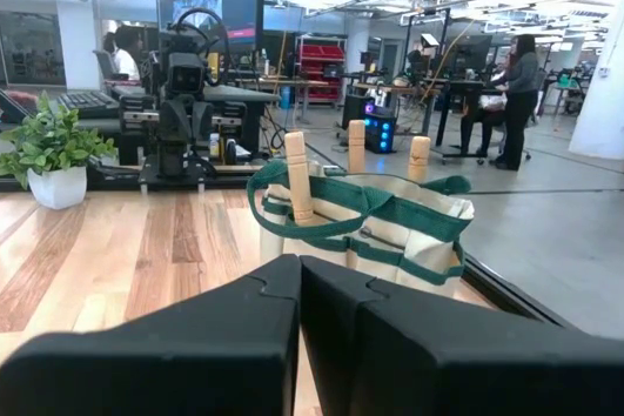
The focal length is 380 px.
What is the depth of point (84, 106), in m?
1.089
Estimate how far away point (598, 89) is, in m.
4.707
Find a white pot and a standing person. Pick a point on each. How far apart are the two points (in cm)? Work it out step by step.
White pot: pixel (58, 187), depth: about 60.9 cm
Standing person: pixel (521, 92), depth: about 420.8 cm
Gap in the image plane: about 344.5 cm
Depth gap = 420.8 - 60.9 = 359.9 cm
Total distance = sqrt(gap in the image plane^2 + depth gap^2) = sqrt(344.5^2 + 359.9^2) = 498.2 cm
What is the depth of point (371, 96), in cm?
522.1
